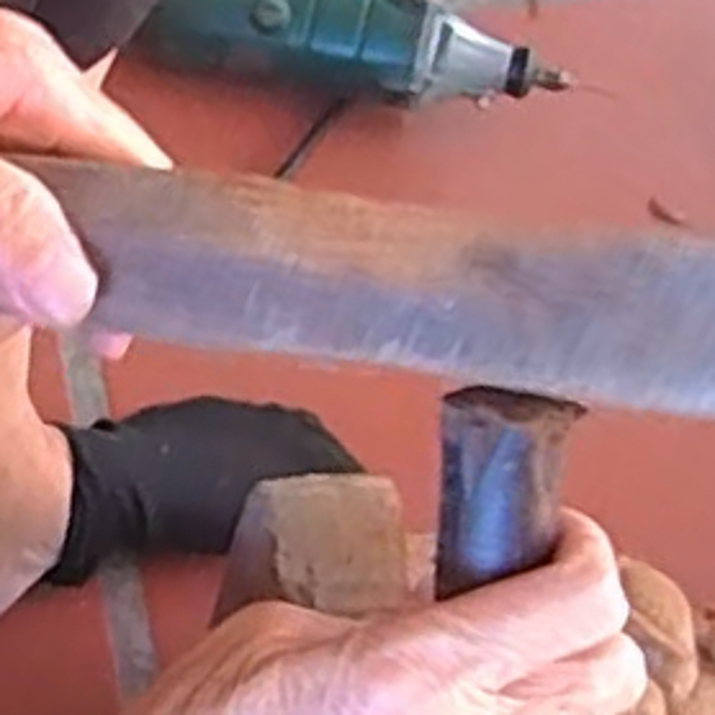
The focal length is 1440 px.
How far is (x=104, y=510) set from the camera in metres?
0.58

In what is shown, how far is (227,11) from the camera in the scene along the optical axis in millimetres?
711

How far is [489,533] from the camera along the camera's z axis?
31.6 cm

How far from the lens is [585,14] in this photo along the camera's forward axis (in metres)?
0.81

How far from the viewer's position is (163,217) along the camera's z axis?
315mm

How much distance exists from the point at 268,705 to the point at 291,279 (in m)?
0.09

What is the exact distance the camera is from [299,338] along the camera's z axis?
1.008 feet

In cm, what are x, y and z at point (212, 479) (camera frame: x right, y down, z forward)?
(-6.0, 5.0, 59.3)

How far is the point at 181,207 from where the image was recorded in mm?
318

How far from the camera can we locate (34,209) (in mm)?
304

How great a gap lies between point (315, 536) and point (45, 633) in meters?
0.24

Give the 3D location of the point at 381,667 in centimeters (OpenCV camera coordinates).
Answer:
(0.5, 6.4, 29.8)

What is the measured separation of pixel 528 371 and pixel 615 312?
21mm

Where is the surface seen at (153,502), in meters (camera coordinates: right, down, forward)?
(-0.083, 0.059, 0.579)

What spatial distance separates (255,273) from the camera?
30.6 centimetres
